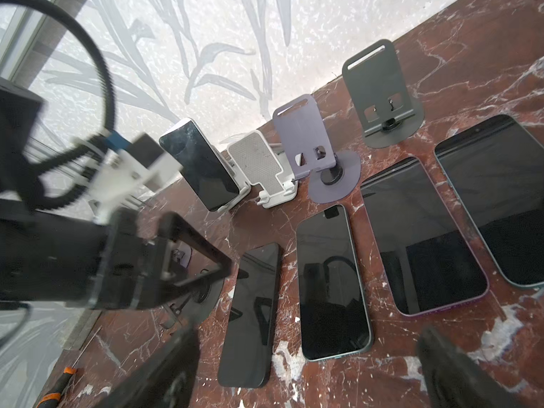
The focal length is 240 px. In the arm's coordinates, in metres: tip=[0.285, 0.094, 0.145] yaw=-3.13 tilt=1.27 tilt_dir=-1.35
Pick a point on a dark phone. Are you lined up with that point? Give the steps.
Dark phone: at (201, 171)
Spot straight below the gripper: (407, 380)
Gap right in the image ≈ -0.242 m
Gap up in the image ≈ 0.289 m
Image right, in the arm's axes = (cos(yaw), sin(yaw)) = (cos(-3.13), sin(-3.13)) = (-1.000, -0.012)
Image up, in the arm's axes = (-sin(yaw), cos(yaw)) = (0.012, -1.000)
Move = gap right × image right + gap up × image up = -0.242 × (-1.000, -0.012) + 0.289 × (0.012, -1.000) = (0.245, -0.286) m
Goal = tip + move = (0.285, 0.094) + (0.245, -0.286) = (0.530, -0.192) m
Length of the move = √(0.245² + (-0.286)²) = 0.377 m
Lined up (within 0.02 m)? 0.377 ≥ 0.02, so no
